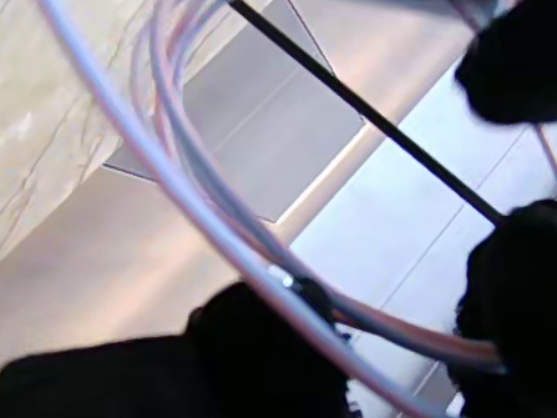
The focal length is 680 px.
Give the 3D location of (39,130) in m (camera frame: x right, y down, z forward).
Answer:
(-0.123, -0.039, 0.362)

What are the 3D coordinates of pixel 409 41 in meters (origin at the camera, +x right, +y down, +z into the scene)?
(0.112, -0.140, 0.595)

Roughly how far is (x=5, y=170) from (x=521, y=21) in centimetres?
31.6

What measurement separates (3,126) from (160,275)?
7.12 inches

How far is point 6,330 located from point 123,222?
10.6 cm

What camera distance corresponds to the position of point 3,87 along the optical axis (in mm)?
307

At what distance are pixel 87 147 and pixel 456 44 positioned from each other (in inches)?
13.46

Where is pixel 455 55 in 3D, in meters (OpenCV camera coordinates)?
(0.154, -0.131, 0.604)

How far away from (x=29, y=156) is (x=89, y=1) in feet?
0.316

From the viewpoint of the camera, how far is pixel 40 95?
339mm

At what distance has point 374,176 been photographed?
0.552m

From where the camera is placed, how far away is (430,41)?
1.972ft

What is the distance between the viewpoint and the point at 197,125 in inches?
20.50

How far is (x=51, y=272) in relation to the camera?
464 millimetres

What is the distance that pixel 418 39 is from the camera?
598mm

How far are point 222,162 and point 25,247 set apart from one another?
152 mm

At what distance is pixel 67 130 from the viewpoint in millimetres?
390

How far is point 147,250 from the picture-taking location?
1.594 feet
